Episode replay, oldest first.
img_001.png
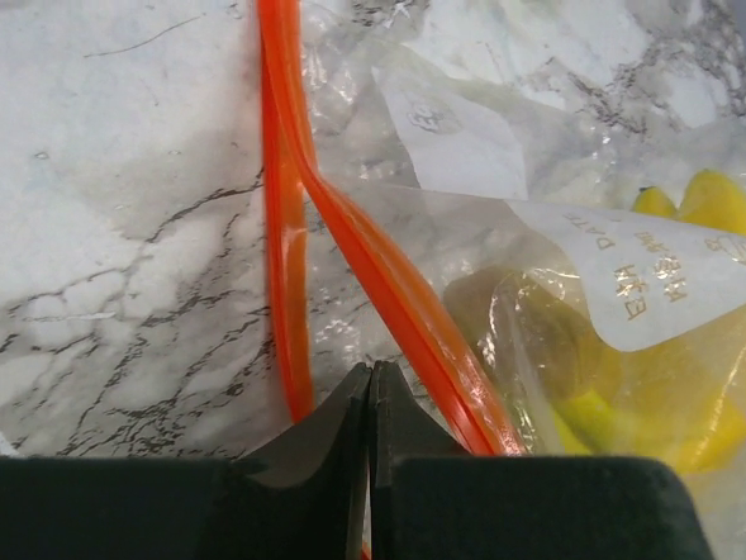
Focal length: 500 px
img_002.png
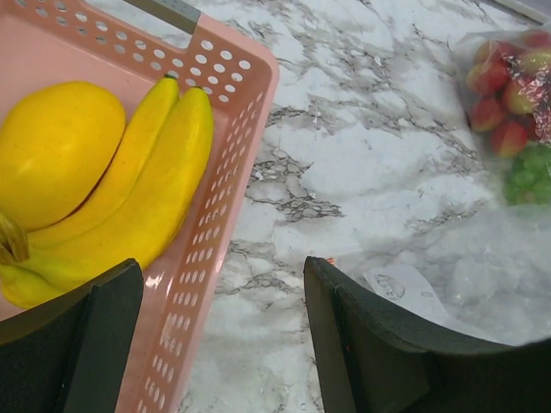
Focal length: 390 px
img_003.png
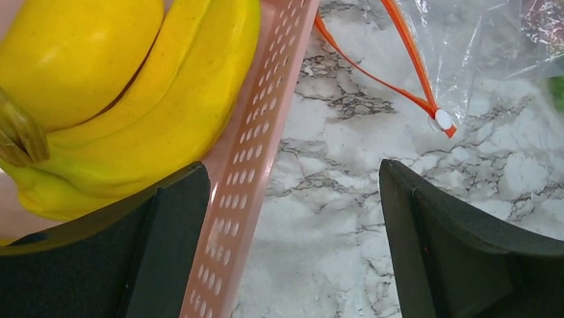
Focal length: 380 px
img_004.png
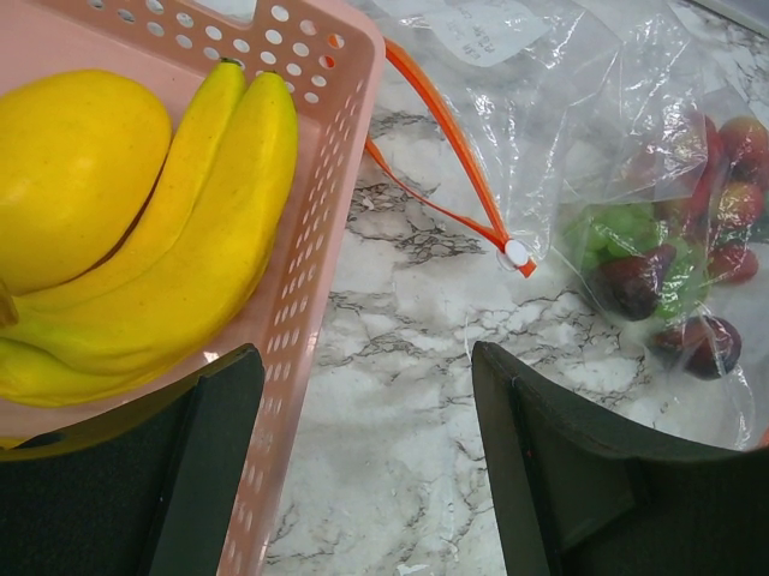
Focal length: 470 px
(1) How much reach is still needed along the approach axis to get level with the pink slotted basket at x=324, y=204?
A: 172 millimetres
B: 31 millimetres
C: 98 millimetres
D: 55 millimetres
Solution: C
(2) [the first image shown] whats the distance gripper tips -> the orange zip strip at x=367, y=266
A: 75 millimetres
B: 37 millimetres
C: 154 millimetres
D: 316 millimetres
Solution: B
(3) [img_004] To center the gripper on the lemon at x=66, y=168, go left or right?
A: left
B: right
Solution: A
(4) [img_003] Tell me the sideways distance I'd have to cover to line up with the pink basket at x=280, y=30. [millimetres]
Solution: Left: 14 millimetres.
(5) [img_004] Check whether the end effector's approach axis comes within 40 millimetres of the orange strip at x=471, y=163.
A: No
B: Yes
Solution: A
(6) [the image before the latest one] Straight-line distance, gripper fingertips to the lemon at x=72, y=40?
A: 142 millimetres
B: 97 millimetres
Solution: A
